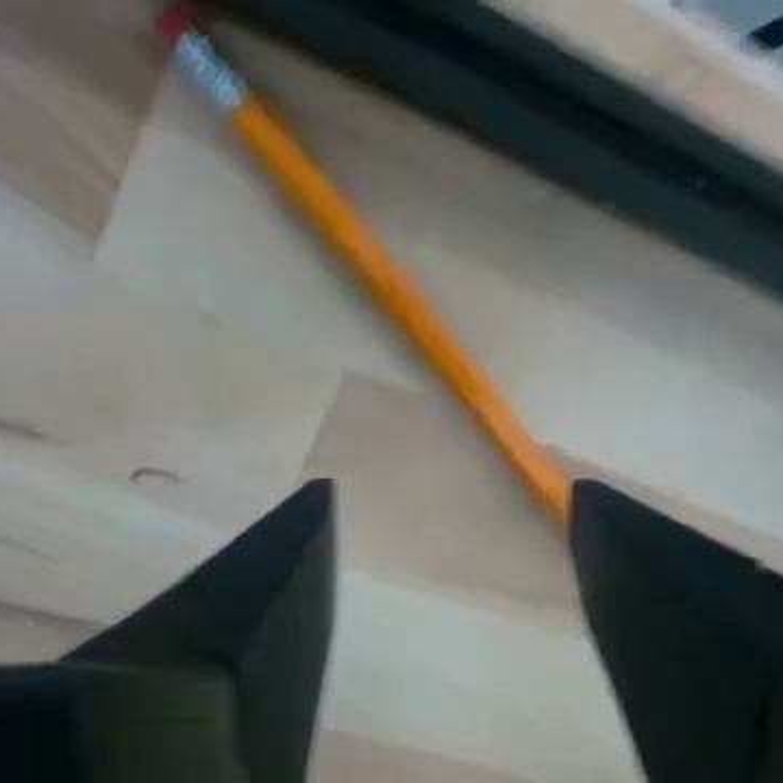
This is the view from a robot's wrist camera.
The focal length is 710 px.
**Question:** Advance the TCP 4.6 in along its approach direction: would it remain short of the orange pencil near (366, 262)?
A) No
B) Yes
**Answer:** A) No

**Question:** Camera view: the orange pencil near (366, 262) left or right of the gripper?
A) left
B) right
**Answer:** A) left

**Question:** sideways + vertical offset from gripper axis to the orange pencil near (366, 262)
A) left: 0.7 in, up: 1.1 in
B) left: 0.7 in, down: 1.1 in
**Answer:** A) left: 0.7 in, up: 1.1 in

